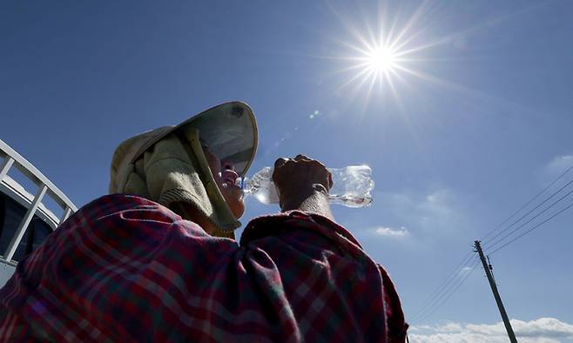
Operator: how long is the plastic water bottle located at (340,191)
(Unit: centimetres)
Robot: about 20.5 centimeters
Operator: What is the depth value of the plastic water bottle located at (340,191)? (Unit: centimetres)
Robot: about 64.6 centimeters
